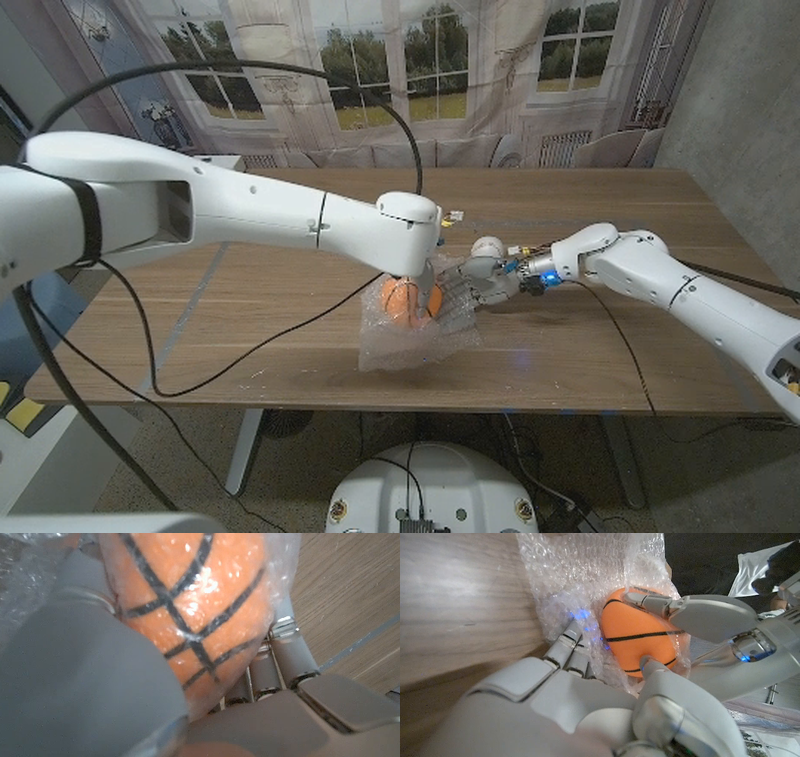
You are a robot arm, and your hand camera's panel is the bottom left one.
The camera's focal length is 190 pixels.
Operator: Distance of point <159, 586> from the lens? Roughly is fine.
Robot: 3 in
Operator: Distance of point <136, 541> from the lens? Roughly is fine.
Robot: 3 in
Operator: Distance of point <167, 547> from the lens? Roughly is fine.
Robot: 3 in
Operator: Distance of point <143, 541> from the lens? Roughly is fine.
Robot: 3 in
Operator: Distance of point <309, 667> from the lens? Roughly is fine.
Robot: 3 in
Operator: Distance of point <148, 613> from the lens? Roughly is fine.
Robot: 3 in
